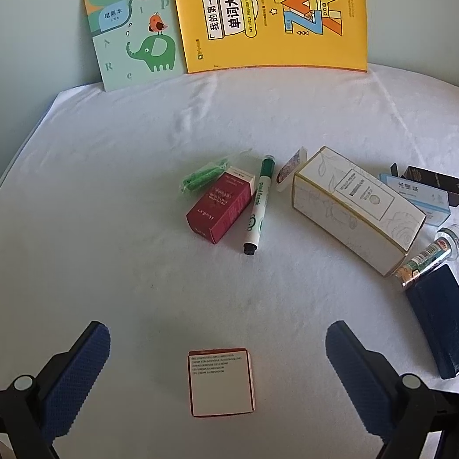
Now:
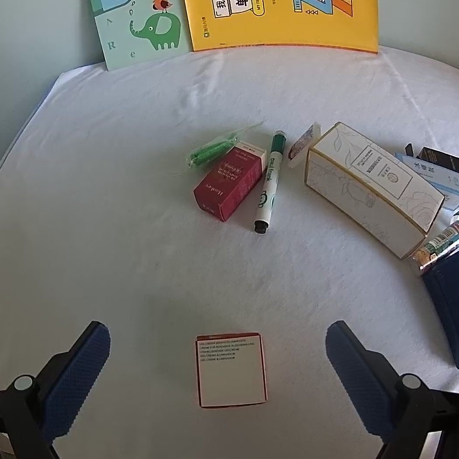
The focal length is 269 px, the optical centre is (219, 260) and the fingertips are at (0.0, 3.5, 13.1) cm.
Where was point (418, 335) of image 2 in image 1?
[402, 349]
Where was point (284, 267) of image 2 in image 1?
[271, 288]
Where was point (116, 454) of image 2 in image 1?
out of view
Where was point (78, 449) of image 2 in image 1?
[78, 456]
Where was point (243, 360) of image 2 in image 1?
[231, 373]
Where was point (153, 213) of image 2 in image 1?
[148, 236]
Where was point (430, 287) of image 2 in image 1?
[413, 302]
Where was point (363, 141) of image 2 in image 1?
[347, 165]
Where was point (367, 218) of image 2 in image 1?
[351, 238]
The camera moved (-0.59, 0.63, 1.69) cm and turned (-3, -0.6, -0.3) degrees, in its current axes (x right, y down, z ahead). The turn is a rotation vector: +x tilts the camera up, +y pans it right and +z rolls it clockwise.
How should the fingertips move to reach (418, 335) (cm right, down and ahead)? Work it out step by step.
In image 1: (402, 349)
Lens distortion: too large to triangulate
Estimated depth ≈ 19.7 cm
Right of the camera ≈ 18.9 cm
Down from the camera ≈ 7.2 cm
Offset = (right, down, depth) − fingertips = (18.9, 7.2, 19.7) − (0.0, 3.5, 13.1) = (18.9, 3.7, 6.6) cm
Between the fingers? no
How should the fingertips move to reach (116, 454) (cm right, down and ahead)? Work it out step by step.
In image 1: out of view, so can't triangulate
Estimated depth ≈ 20.6 cm
Right of the camera ≈ -10.5 cm
Down from the camera ≈ 19.7 cm
Offset = (right, down, depth) − fingertips = (-10.5, 19.7, 20.6) − (0.0, 3.5, 13.1) = (-10.5, 16.2, 7.5) cm
Between the fingers? no
